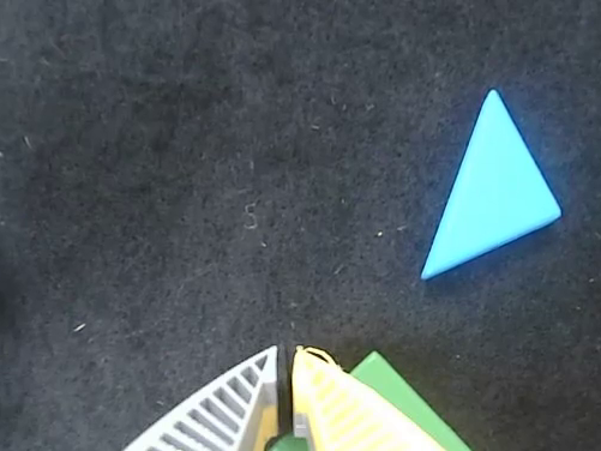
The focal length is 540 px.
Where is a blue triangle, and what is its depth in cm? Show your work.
Position in the image: (502, 200)
Edge pixels: (455, 183), (554, 219)
Apparent size = √((554 - 455)² + (219 - 183)²) = 105 px
True size ≈ 2.3 cm
Distance from the camera = focal length · true size / apparent size = 540 · 2.3 / 105 = 11.8 cm
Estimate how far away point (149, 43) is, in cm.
14.2
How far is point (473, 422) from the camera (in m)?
0.13
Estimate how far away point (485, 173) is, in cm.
12.4
